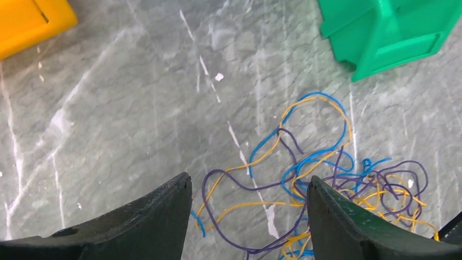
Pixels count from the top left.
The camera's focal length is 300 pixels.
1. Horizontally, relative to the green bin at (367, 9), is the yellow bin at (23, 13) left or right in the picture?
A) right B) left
B
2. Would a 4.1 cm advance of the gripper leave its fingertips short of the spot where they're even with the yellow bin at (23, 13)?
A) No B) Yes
B
